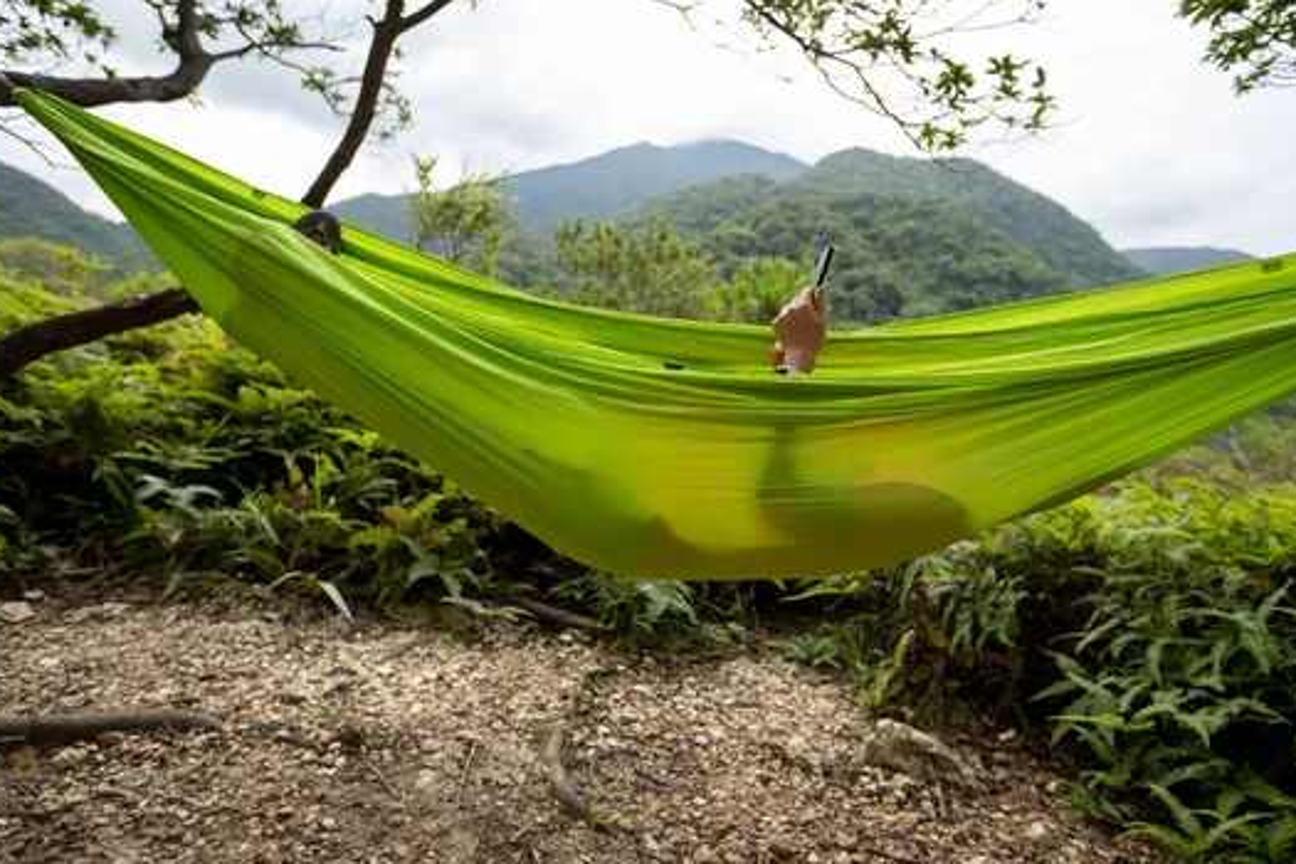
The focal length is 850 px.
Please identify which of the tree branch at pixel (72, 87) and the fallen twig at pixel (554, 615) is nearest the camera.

tree branch

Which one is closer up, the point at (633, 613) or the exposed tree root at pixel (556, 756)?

exposed tree root at pixel (556, 756)

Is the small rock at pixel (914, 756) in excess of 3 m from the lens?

No.

